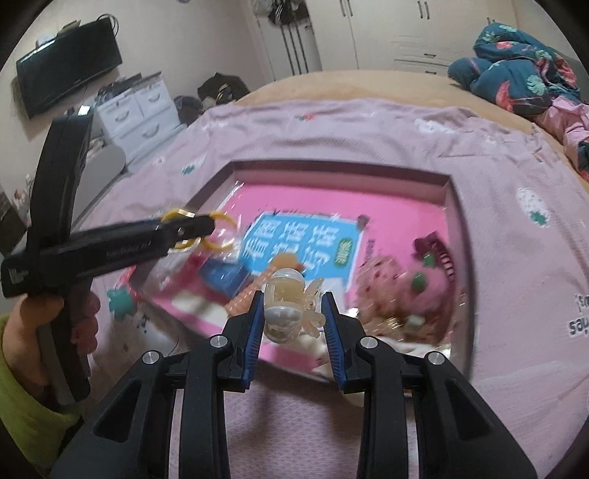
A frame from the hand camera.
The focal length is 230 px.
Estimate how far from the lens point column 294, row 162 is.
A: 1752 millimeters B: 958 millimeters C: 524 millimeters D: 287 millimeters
D
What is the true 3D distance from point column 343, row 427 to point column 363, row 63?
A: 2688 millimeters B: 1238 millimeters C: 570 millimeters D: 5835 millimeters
A
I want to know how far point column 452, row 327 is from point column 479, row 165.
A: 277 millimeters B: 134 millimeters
A
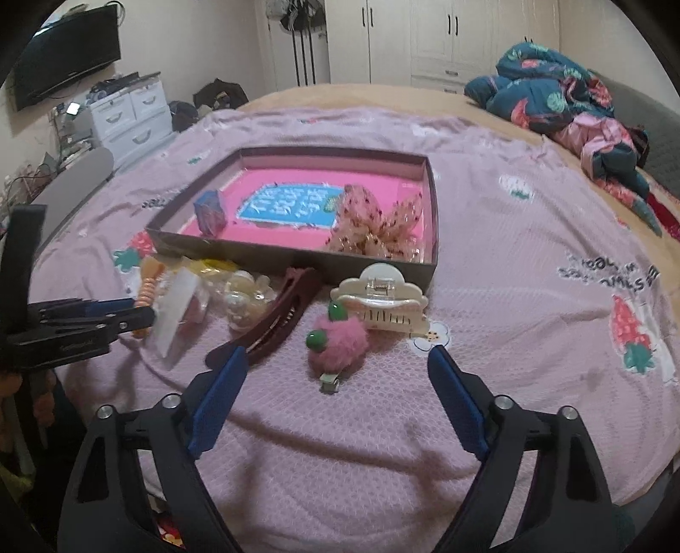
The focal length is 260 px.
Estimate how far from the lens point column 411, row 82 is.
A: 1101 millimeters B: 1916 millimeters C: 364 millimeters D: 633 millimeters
B
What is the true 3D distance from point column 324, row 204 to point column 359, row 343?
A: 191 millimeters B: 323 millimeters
A
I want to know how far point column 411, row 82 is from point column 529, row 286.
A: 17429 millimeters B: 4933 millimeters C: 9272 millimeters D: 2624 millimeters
D
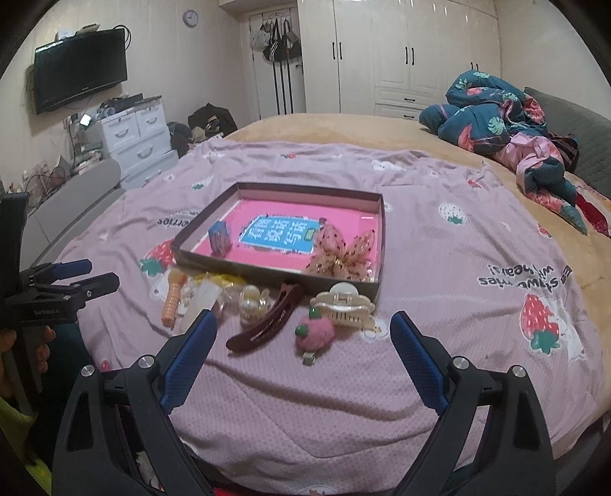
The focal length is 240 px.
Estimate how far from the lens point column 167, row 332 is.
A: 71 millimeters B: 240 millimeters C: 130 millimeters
B
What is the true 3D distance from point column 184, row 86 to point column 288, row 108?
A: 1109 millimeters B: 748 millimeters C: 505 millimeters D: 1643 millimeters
D
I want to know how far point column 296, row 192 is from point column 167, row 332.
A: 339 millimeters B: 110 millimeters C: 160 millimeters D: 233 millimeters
A
